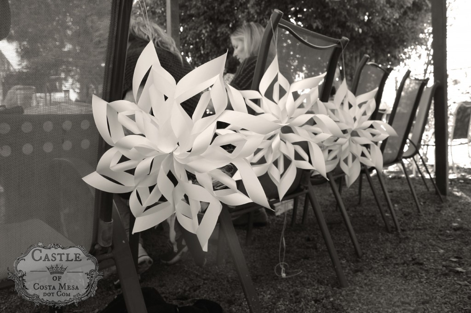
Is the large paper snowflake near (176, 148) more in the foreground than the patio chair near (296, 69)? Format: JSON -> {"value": true}
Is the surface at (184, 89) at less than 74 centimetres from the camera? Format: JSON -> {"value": false}
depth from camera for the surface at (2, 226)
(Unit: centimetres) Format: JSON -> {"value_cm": 146}
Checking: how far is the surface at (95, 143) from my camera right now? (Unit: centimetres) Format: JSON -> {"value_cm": 154}
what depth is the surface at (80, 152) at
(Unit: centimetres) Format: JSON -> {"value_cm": 152}
